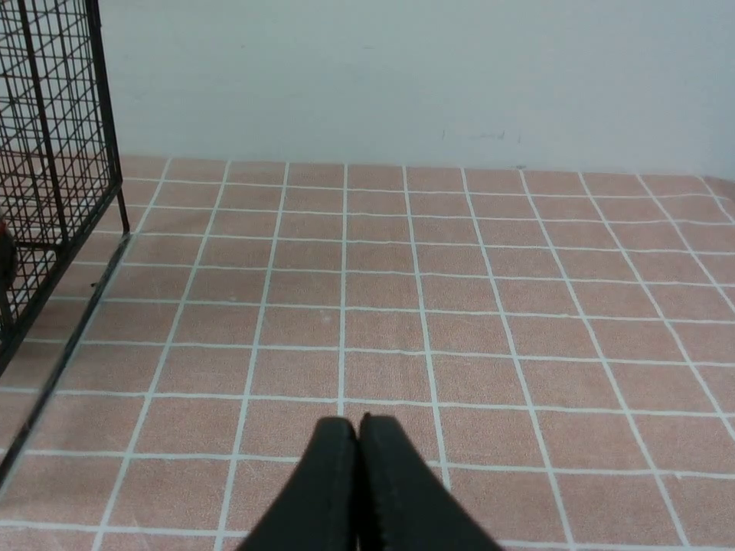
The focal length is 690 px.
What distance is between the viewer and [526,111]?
22.93 inches

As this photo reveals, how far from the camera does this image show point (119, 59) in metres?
0.55

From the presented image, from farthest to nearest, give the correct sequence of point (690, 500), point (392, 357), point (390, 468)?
1. point (392, 357)
2. point (690, 500)
3. point (390, 468)

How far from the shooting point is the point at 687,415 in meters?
0.36

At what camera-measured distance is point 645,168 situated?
61.6cm

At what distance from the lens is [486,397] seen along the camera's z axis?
0.37 m

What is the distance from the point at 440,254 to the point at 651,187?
21.9 centimetres

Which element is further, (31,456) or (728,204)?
(728,204)

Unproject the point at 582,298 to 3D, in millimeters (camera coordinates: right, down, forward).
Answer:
(136, 15, 449)

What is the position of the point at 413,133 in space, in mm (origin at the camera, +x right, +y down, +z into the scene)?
(38, -120, 591)

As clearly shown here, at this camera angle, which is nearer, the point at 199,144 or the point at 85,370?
the point at 85,370

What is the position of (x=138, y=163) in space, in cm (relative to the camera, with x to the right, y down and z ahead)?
(-19.4, -9.5, 58.5)

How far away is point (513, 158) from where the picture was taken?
60.7 centimetres

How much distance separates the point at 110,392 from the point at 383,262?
0.652 ft

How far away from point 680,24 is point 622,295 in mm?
236

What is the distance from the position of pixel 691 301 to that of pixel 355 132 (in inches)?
11.41

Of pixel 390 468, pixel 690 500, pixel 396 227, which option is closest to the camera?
pixel 390 468

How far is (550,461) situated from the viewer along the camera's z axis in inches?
13.01

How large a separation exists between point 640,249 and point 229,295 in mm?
291

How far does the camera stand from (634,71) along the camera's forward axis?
566 millimetres

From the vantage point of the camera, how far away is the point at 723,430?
1.168 ft

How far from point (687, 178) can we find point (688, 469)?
348 millimetres
